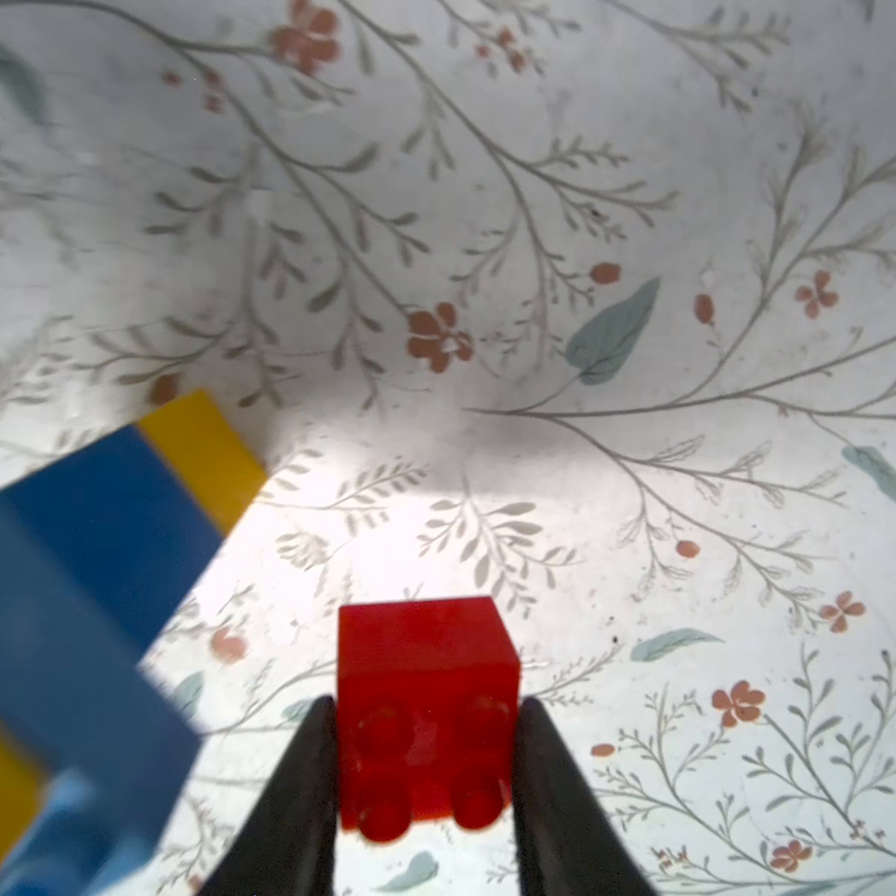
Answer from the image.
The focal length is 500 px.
Operator: Viewed from the camera, which direction does the yellow block at <188, 431> move if it trades places with the red lego brick at <427, 670>: right or left?
Robot: right
Operator: Which way would you flick the yellow block at <188, 431>, left or right from the camera's view, to widen its gap to the red lego brick at <427, 670>?
Robot: left
